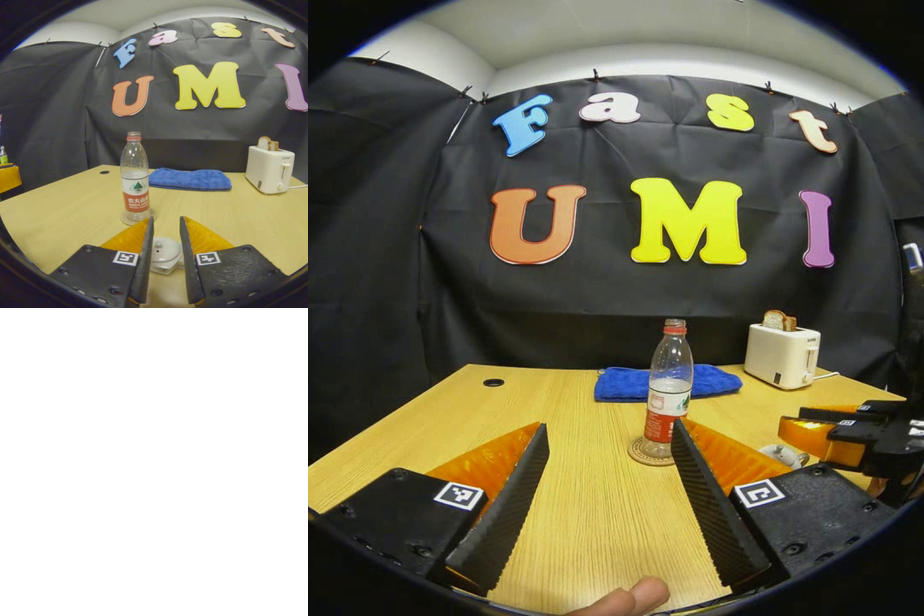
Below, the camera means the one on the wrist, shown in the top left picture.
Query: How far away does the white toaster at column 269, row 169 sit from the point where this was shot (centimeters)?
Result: 31.1 cm
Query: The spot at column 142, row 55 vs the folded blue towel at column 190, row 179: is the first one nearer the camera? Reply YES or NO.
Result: NO
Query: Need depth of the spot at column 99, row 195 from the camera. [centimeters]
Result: 44.2 cm
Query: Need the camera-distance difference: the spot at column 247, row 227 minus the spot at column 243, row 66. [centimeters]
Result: -24.7 cm
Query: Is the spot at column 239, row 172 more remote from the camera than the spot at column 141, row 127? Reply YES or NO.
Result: NO
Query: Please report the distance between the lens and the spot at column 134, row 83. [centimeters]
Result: 81.0 cm
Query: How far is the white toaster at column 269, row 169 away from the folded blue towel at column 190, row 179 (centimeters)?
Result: 29.7 cm
